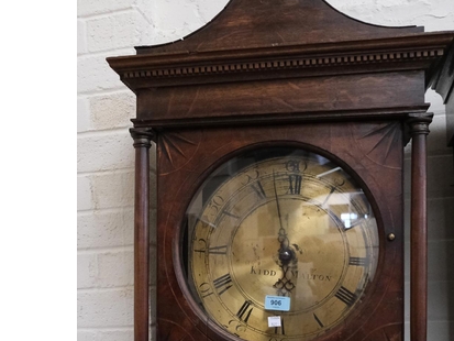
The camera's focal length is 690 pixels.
What's the distance from my viewpoint to the turned pillar @ column 141, row 249? (Unit: centimeters) Round it. Digits only.
105
Find the distance between the brass dial @ column 279, row 245 and the camera. (Unit: centimeters) Round it. Digits only.
102
Quick check: how far is the brass dial @ column 279, row 245 from the clock hand @ column 281, row 232? (Unit: centimeters) Round it. Digits only.
2
Depth reading at the clock hand @ column 281, row 232? (Unit: centimeters) Round it. Digits only.
102
